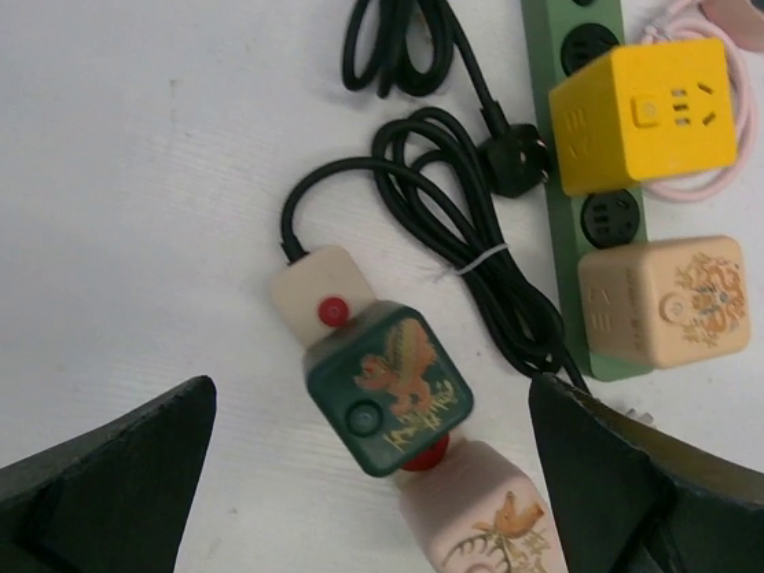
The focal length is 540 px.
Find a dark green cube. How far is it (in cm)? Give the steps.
Pixel: (384, 382)
Opposite edges: (331, 425), (441, 348)
Apparent size = sqrt((441 - 331)^2 + (425 - 348)^2) = 134 px
Real size ≈ 5.4 cm
Distance = focal length * real size / apparent size = 540 * 5.4 / 134 = 21.8 cm
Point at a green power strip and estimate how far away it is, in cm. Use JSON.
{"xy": [564, 13], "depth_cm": 28.9}
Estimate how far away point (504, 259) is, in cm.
28.9
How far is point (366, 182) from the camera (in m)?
0.301
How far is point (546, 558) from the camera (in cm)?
23.5
